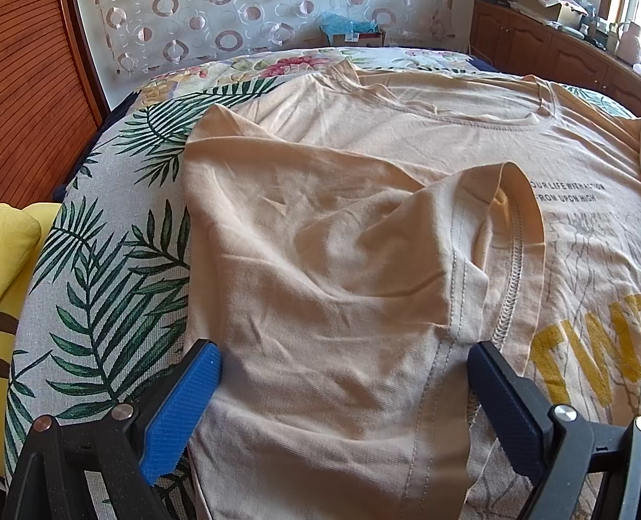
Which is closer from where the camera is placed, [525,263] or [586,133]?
[525,263]

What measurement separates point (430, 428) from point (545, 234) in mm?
121

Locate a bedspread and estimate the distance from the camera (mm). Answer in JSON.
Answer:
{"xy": [105, 264], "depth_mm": 149}

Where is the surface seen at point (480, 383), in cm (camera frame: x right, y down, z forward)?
(5.0, 4.0, 8.9)

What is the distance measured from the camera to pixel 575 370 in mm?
98

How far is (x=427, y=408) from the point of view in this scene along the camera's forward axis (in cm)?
9.4

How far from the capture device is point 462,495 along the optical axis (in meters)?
0.076

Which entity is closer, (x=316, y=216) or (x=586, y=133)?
(x=316, y=216)

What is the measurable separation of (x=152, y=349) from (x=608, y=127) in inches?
16.77

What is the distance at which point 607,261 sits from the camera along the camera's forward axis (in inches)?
5.08

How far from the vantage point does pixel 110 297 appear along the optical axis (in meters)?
0.136

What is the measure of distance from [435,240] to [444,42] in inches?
85.85

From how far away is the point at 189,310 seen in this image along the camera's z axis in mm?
124

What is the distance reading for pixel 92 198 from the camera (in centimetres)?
18.4

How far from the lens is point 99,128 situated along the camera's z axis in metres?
0.851

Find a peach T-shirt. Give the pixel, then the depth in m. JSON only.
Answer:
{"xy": [457, 159], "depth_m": 0.182}

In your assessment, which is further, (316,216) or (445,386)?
(316,216)

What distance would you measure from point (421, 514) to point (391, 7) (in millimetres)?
2115

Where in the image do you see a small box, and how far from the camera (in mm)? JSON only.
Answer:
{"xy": [354, 38], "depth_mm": 1421}

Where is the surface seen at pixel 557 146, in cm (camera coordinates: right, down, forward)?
(18.5, -9.1, 19.5)

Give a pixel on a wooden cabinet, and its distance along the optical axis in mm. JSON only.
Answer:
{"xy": [588, 60], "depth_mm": 844}
